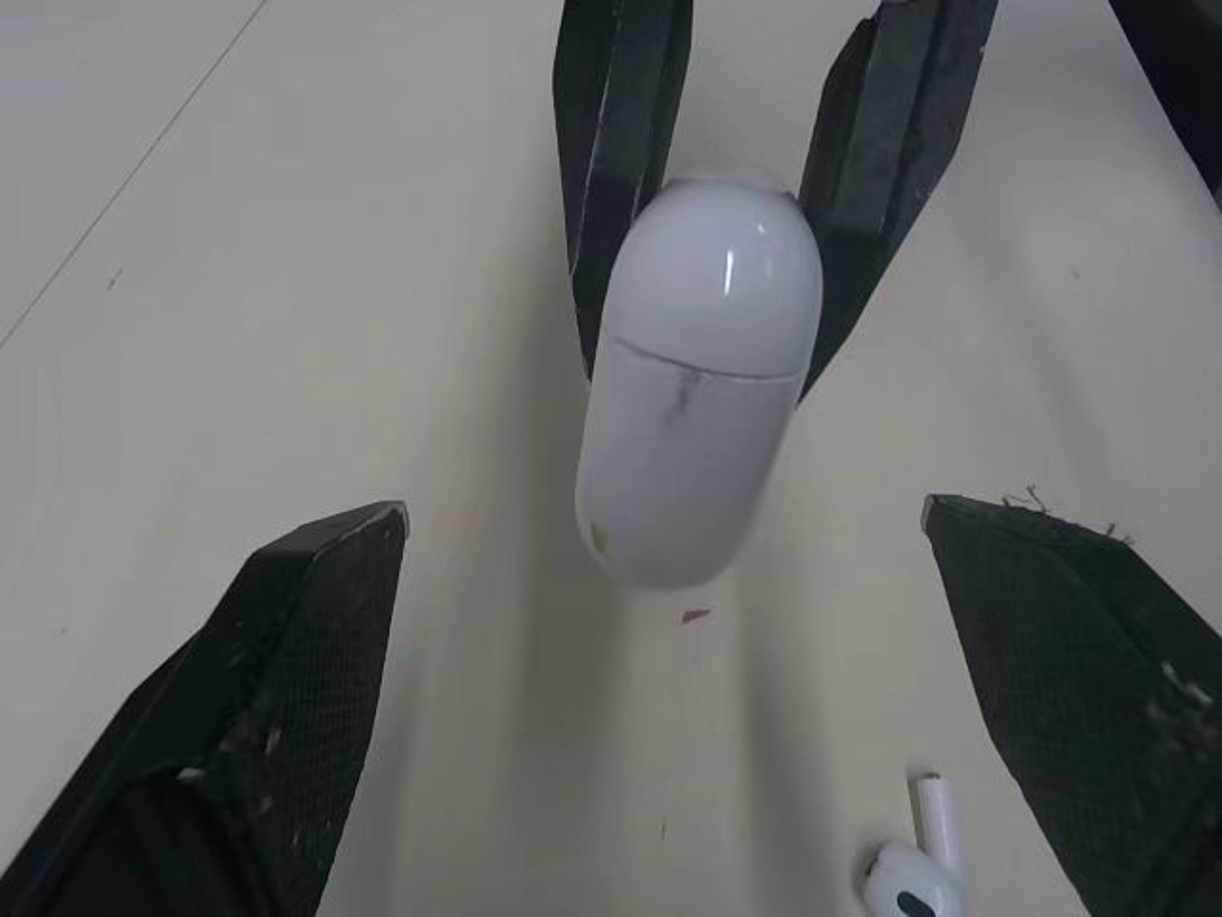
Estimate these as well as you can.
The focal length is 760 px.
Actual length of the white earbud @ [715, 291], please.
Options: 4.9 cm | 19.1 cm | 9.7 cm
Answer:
4.9 cm
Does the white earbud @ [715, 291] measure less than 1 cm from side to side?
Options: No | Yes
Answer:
No
